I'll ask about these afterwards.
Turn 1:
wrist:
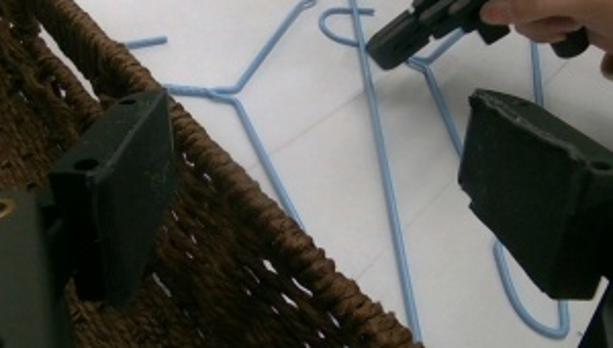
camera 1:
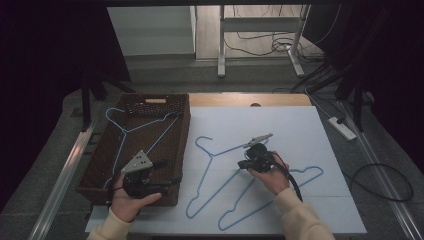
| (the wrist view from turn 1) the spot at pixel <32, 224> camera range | 6.7 centimetres |
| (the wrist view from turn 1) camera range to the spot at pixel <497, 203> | 10.1 centimetres |
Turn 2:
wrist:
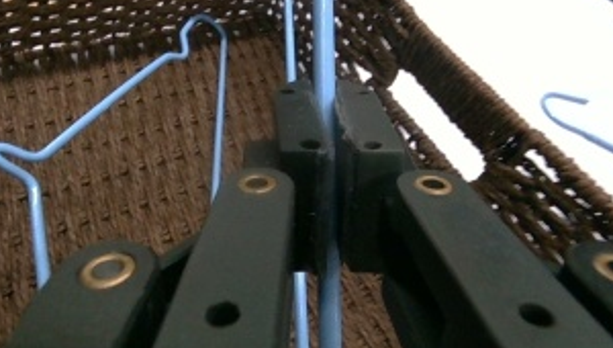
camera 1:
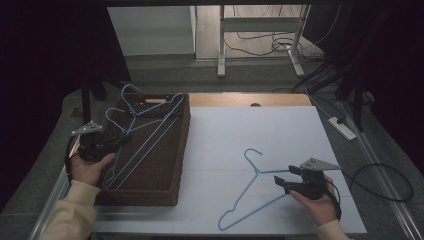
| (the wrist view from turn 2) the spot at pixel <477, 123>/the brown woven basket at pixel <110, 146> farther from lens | the brown woven basket at pixel <110, 146> |
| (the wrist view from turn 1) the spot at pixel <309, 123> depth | 30.5 centimetres |
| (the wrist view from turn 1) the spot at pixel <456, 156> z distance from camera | 31.7 centimetres |
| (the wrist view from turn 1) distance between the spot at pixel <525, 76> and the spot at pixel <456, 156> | 14.0 centimetres |
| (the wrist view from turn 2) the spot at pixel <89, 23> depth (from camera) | 29.3 centimetres |
